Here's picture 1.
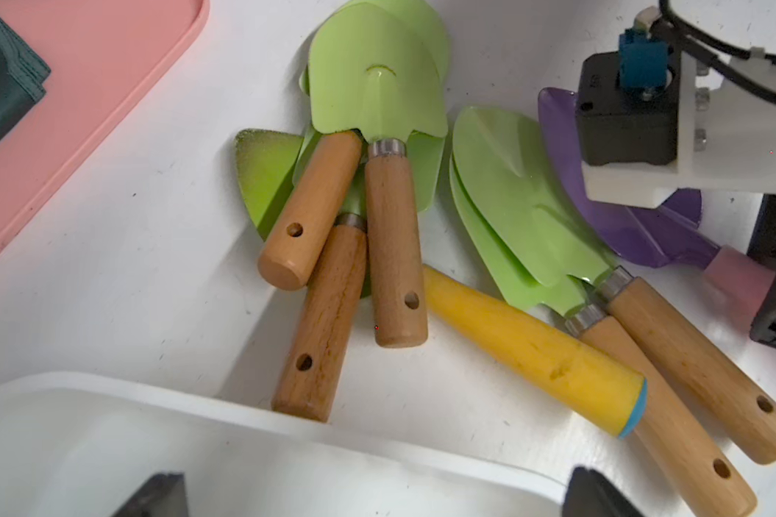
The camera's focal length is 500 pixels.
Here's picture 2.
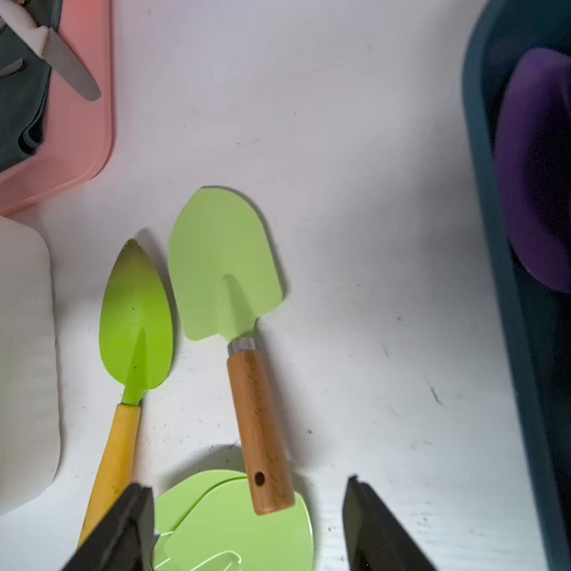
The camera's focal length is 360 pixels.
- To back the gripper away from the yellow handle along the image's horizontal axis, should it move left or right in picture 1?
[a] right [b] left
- b
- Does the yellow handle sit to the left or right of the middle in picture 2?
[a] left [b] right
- a
